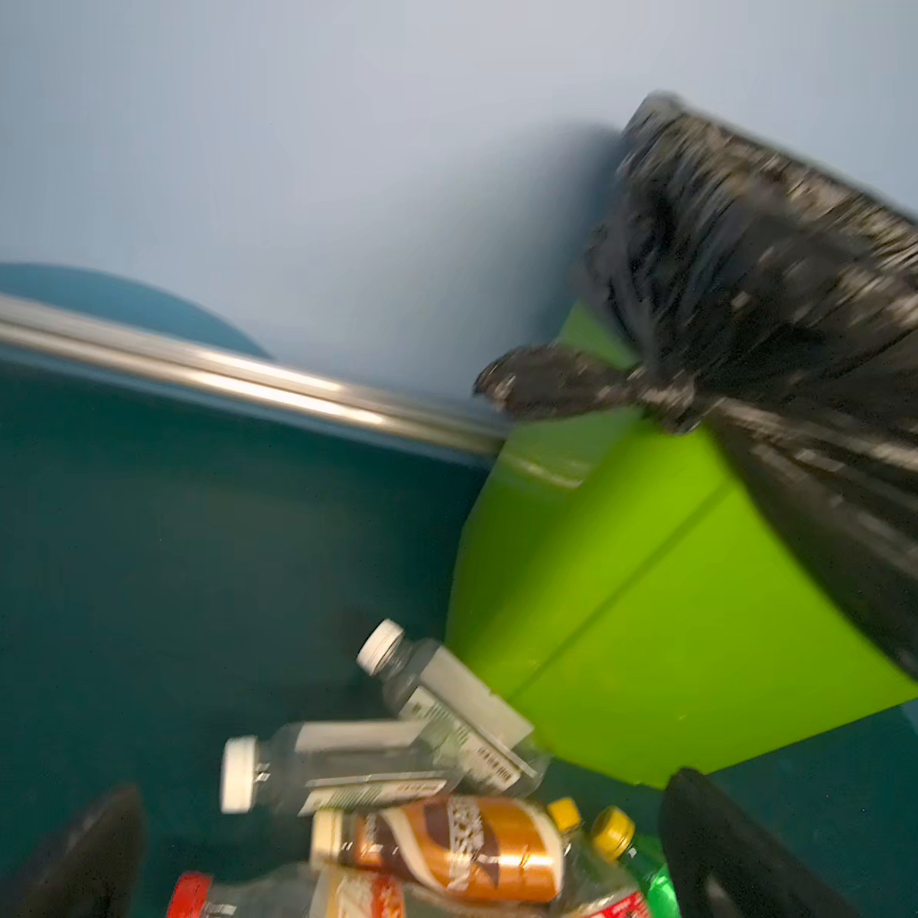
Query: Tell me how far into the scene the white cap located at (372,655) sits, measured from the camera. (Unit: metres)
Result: about 0.395 m
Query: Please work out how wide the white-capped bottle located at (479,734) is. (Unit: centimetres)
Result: about 5.6 cm
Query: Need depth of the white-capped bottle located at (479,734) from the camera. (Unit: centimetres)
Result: about 36.3 cm
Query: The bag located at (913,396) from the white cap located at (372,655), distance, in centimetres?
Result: about 32.9 cm
